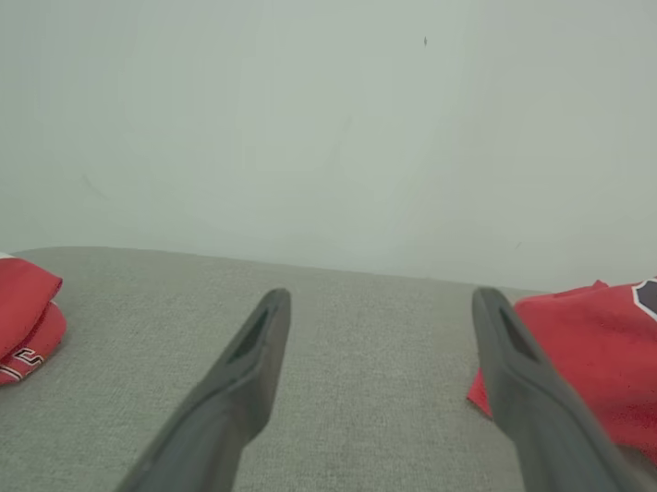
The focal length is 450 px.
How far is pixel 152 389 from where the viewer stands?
0.283m

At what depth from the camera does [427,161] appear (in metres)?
0.605

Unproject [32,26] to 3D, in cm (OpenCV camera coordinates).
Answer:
(-34.4, -25.6, 56.7)

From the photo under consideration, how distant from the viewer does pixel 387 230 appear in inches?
25.15

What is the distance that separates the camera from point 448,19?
1.804ft

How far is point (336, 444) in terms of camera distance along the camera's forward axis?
246mm

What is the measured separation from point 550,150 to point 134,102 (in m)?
0.543

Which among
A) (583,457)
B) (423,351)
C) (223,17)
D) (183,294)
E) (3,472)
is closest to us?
(583,457)

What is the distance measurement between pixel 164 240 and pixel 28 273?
1.078ft

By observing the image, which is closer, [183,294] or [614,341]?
[614,341]

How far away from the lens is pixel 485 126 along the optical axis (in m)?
0.588

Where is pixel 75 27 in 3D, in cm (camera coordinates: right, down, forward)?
(-29.4, -25.5, 56.6)

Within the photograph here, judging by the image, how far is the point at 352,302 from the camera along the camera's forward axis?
0.407 metres

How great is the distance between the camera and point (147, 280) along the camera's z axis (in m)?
0.424

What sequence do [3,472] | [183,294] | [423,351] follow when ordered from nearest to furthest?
[3,472] → [423,351] → [183,294]

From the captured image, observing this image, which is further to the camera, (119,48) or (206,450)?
(119,48)

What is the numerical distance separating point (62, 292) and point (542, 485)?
0.426 m

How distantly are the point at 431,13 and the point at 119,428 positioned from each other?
0.541 m

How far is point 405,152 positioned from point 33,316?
17.90 inches

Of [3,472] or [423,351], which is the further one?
[423,351]

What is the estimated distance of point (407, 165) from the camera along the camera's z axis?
609 millimetres

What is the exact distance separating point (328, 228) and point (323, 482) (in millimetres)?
441

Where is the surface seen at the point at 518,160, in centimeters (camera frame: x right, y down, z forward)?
(26.1, -11.8, 60.0)
